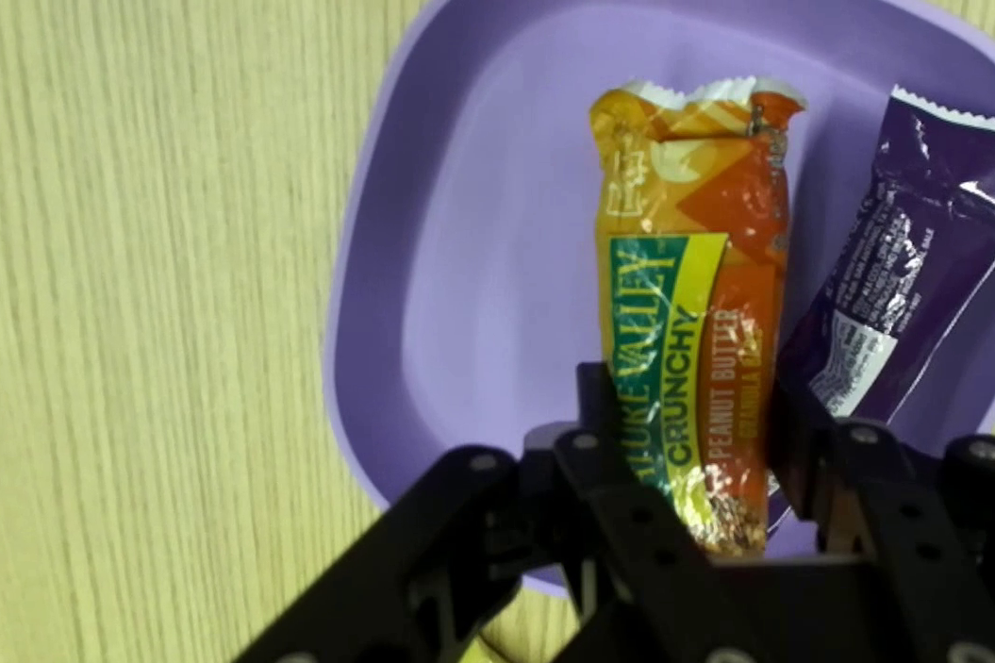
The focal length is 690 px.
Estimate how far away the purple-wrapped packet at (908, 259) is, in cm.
16.6
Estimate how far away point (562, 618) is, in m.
0.251
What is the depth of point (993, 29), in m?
0.189
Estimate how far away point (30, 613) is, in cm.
25.6
